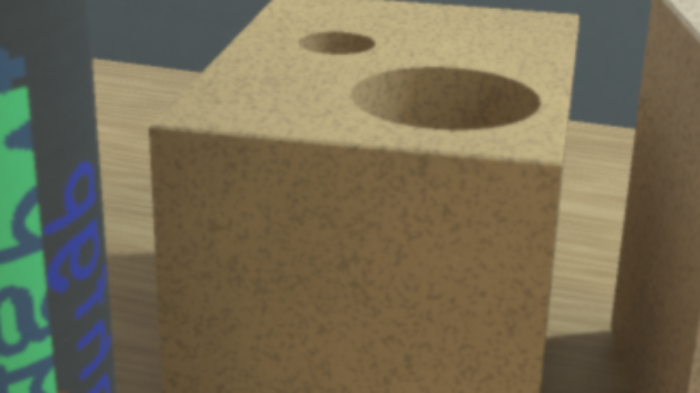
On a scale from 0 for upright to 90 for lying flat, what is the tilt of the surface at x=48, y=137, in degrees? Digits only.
0
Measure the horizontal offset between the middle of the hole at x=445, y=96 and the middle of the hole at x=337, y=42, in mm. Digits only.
38
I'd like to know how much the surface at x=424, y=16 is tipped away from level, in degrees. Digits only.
0
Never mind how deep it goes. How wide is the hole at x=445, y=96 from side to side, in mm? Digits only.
35
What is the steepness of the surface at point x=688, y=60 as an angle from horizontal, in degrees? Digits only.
90
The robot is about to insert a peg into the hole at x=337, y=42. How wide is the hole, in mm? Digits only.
16
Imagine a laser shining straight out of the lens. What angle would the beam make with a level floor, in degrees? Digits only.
24
